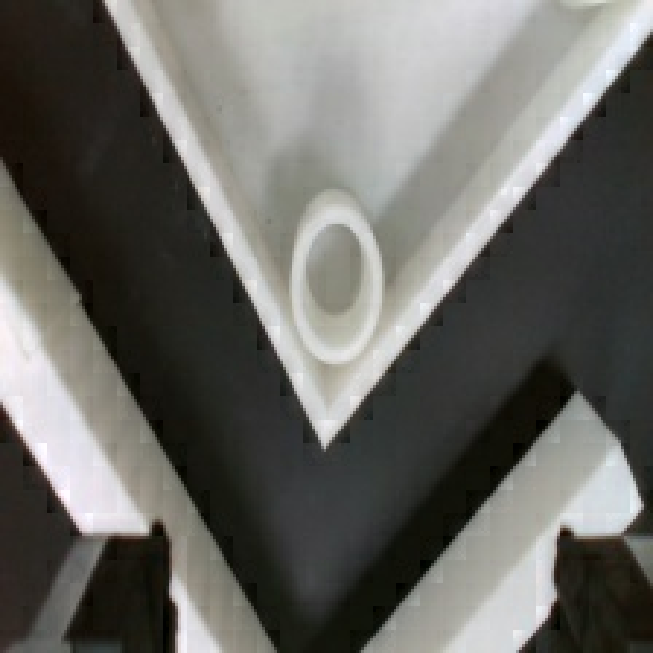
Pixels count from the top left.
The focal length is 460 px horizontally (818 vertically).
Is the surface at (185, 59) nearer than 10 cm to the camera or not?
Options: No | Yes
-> No
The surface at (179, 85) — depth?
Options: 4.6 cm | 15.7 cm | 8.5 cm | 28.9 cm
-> 15.7 cm
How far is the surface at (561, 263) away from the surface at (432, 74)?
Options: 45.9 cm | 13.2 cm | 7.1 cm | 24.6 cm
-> 7.1 cm
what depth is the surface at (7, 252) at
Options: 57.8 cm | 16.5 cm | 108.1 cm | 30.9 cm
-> 16.5 cm
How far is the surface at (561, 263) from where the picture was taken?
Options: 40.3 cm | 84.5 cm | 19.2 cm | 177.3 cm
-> 19.2 cm
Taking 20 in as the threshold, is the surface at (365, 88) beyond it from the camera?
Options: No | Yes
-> No
